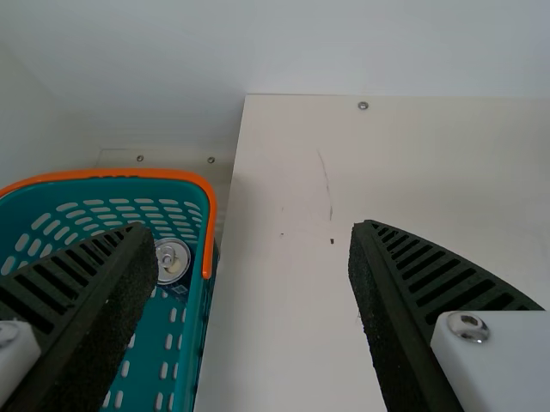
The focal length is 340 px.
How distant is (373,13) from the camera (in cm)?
36.9

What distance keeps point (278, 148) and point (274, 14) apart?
0.16 meters

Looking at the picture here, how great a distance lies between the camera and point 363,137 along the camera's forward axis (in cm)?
44.3

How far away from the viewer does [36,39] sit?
43.3 centimetres

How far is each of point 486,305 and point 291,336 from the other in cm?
29.2

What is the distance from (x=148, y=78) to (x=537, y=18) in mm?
479

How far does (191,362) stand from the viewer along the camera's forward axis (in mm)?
285

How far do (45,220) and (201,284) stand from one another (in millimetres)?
254

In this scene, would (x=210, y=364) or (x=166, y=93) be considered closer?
(x=210, y=364)

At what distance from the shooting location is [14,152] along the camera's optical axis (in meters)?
0.47

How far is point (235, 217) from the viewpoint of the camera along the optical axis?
0.40m

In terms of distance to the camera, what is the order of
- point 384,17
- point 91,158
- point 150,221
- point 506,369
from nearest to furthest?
point 506,369 → point 384,17 → point 150,221 → point 91,158

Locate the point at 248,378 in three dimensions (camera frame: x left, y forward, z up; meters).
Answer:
(0.025, 0.324, -0.173)

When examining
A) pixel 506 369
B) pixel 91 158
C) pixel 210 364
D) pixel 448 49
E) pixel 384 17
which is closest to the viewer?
pixel 506 369

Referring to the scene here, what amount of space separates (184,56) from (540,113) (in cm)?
47.9

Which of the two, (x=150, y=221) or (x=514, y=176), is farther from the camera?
(x=150, y=221)

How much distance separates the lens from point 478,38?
1.262ft

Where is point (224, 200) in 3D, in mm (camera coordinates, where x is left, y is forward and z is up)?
(83, 552, 1)

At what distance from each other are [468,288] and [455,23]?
0.40 meters

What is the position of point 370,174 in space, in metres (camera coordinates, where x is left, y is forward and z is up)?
(-0.119, 0.418, 0.032)

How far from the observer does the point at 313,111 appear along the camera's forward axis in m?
0.47

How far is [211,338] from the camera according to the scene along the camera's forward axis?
34.3 centimetres

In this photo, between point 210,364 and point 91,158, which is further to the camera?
point 91,158
